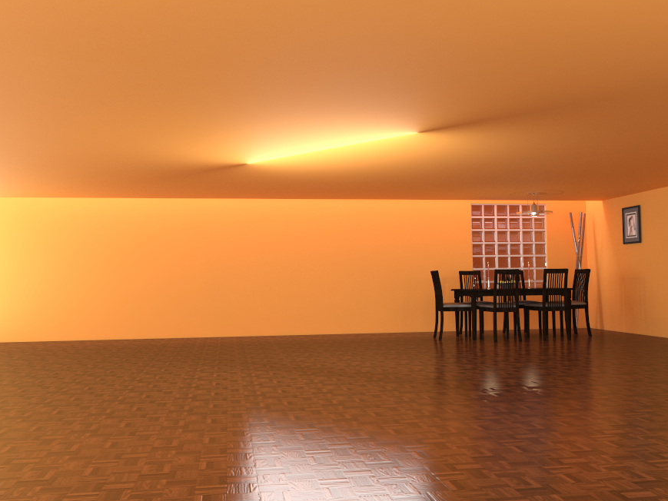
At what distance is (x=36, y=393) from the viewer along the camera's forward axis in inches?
171

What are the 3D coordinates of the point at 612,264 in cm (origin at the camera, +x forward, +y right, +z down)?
(886, 361, 18)

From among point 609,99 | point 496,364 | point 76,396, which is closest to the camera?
point 609,99

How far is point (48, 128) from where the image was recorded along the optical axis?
14.6ft

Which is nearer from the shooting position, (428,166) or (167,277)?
(428,166)

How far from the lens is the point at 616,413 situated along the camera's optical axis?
3500 millimetres

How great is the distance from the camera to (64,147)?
5.08 m

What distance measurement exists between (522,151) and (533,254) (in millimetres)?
4156

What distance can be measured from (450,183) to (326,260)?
7.56 ft

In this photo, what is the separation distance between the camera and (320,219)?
8919 millimetres

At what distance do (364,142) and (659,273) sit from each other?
4.67m

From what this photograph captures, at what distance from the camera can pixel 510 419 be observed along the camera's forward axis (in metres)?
3.38

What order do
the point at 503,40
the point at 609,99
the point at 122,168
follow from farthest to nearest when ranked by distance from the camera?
the point at 122,168 > the point at 609,99 > the point at 503,40

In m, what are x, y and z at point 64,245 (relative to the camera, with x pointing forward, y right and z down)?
(8.41, -3.32, -0.06)

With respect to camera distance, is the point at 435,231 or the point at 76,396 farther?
the point at 435,231

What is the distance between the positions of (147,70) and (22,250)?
592cm

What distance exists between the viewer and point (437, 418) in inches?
135

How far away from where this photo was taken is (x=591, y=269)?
9361 mm

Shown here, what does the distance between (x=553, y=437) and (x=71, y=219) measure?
6.99 metres

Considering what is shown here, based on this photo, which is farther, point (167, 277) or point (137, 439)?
point (167, 277)

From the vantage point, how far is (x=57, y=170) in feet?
20.1

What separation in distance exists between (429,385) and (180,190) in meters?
4.09

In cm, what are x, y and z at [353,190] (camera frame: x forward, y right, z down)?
(776, 23, -68)
